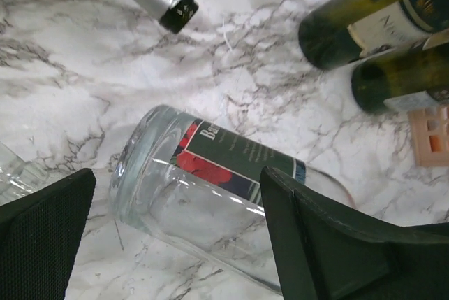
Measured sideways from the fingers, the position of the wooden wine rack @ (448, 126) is 0.337 meters to the right.
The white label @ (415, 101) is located 0.306 meters from the end effector's fingertips.
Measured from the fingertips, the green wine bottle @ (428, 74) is 0.297 meters away.
